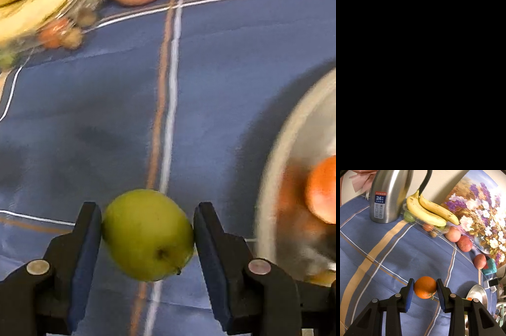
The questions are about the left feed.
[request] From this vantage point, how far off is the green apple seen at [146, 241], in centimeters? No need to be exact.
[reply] approximately 11 cm
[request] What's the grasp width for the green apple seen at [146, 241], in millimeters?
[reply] approximately 34 mm
